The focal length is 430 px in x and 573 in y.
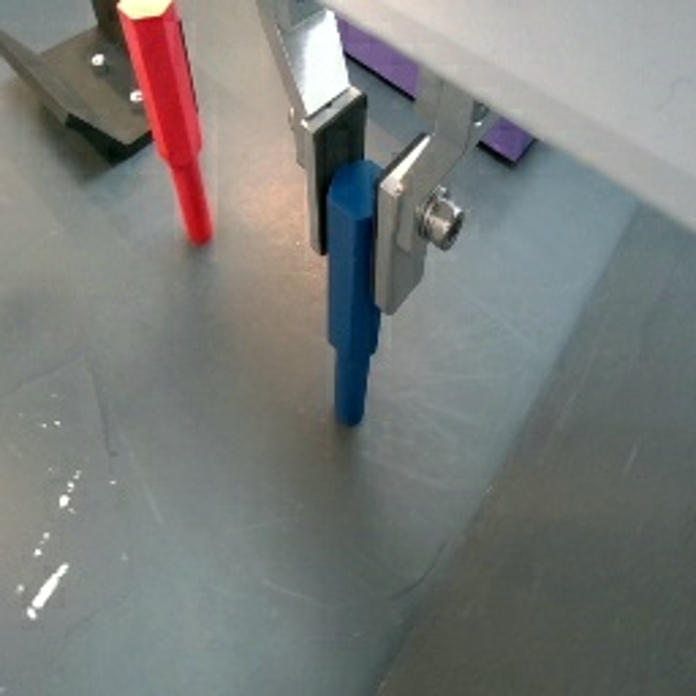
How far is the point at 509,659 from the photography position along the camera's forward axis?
133mm

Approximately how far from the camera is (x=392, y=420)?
0.21m

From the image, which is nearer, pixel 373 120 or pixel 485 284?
pixel 485 284

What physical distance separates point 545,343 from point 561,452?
6.9 cm

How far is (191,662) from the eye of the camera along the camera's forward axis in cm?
16.1

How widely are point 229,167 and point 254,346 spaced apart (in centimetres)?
11.3

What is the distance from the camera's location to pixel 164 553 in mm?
177

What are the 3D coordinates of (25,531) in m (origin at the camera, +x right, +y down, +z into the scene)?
(-0.134, 0.059, 0.178)

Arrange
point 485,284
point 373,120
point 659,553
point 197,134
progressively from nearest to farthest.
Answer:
point 659,553, point 197,134, point 485,284, point 373,120

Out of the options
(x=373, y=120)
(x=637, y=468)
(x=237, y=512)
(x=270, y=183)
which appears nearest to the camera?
(x=637, y=468)

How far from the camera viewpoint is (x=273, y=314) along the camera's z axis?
233 millimetres

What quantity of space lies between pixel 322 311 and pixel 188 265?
81mm

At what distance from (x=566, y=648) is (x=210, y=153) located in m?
0.28

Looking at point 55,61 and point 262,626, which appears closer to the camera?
point 262,626

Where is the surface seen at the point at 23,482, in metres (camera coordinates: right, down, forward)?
(-0.141, 0.045, 0.187)

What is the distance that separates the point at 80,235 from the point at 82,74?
125 mm

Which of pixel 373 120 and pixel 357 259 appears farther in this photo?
pixel 373 120

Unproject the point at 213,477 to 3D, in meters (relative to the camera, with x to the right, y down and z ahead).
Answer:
(-0.058, 0.044, 0.192)

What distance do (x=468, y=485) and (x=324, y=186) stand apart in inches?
4.84

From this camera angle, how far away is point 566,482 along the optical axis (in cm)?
16.4

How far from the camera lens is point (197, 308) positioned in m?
0.23

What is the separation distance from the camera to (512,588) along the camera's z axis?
0.487 ft

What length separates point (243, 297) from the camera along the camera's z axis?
0.24 metres
